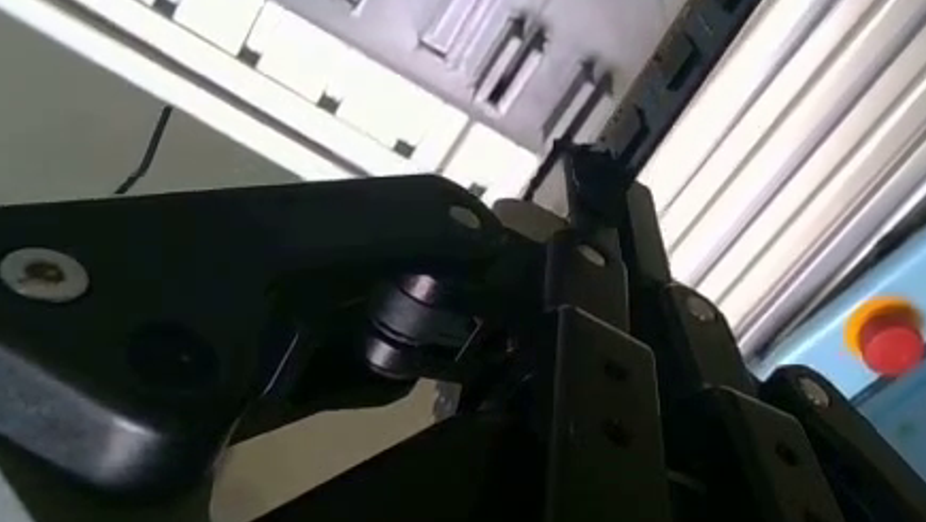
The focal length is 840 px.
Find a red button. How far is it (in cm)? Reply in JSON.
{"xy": [890, 339], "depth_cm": 38.9}
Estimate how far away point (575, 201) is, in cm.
14.4
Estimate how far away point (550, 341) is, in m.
0.094
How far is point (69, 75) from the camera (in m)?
0.379
